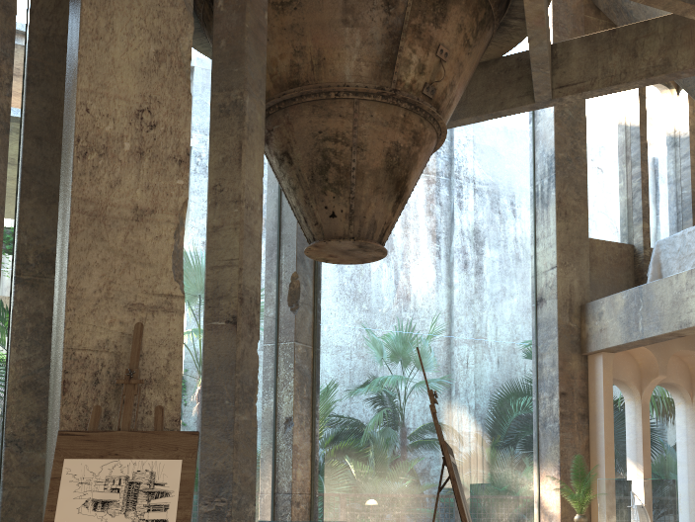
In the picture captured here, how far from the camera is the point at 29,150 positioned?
8.30 metres

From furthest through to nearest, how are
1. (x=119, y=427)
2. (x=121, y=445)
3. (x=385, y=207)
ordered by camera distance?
(x=385, y=207) → (x=119, y=427) → (x=121, y=445)

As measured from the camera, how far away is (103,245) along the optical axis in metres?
4.77

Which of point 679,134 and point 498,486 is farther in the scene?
point 498,486

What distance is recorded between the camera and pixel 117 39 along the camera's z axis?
5.11m

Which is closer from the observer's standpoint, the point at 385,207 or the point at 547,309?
the point at 385,207

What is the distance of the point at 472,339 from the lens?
53818 mm

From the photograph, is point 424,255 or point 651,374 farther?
point 424,255

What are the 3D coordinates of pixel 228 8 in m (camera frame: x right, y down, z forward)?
(-0.92, -1.93, 7.18)

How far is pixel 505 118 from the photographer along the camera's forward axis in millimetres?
31662

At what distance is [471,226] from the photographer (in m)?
56.4

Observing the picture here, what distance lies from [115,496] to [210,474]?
7.35ft

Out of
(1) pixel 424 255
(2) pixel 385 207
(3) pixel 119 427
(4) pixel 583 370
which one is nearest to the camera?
(3) pixel 119 427

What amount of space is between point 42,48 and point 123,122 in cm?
412

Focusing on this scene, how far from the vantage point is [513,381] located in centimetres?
5566

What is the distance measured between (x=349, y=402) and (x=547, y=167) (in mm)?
39590

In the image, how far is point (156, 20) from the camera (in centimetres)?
522

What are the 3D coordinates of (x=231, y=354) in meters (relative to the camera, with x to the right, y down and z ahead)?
(-0.85, 0.69, 6.38)

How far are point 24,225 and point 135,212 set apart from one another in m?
3.67

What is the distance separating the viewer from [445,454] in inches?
179

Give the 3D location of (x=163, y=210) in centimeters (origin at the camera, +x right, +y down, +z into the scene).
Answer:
(-102, -27, 495)

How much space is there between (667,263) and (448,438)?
42826mm

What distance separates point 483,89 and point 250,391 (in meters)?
5.52
